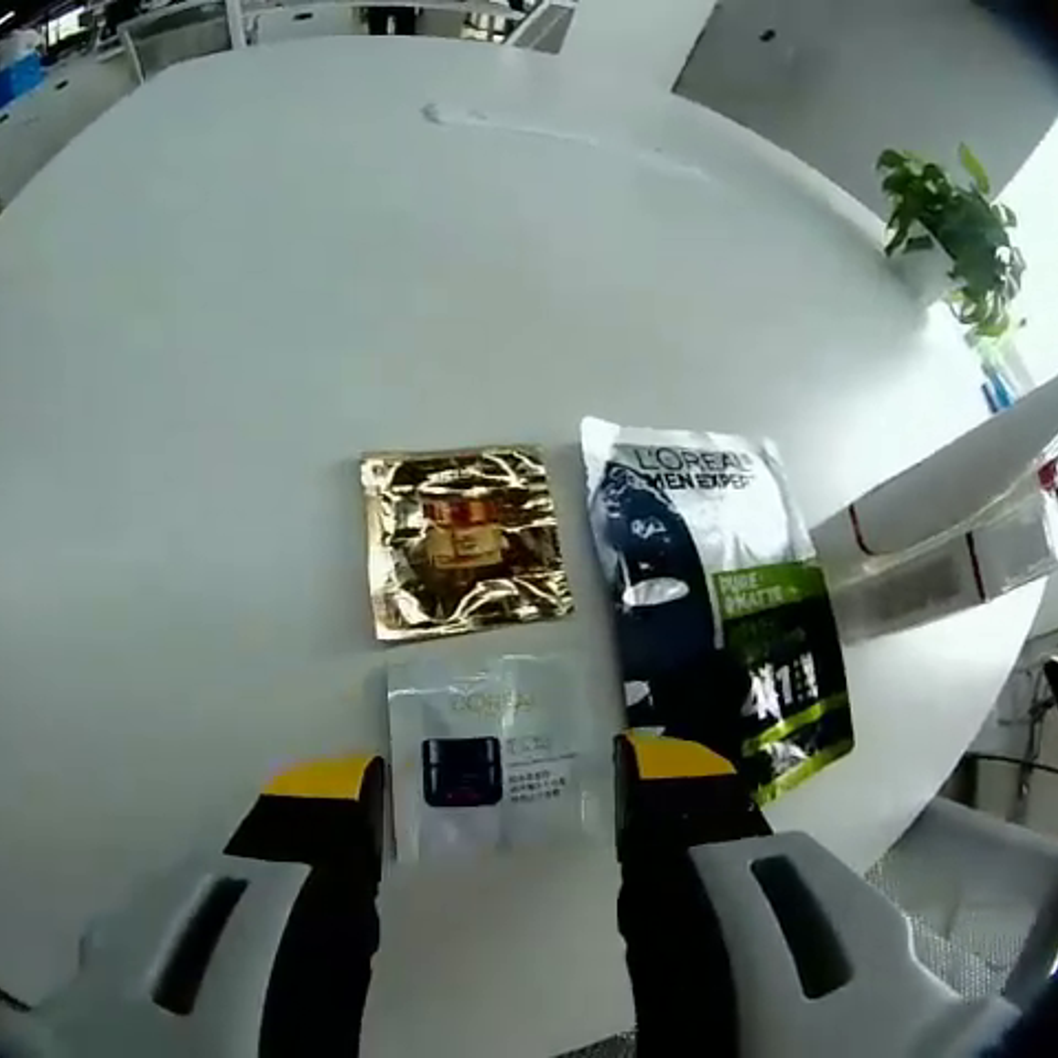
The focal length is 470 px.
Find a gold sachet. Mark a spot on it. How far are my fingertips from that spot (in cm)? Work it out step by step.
Where the fingertips would meet: at (476, 708), depth ≈ 12.4 cm
Gold sachet: at (463, 541), depth ≈ 15.1 cm
Ahead = object depth − fingertip depth = 15.1 − 12.4 = 2.7 cm
Right of the fingertips ≈ -0.5 cm
Down from the fingertips ≈ -4.6 cm
Distance = √(ahead² + right² + down²) = √(2.7² + (-0.5)² + (-4.6)²) = 5.4 cm
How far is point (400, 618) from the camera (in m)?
0.138
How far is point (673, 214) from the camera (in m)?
0.282
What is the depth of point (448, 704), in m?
0.133
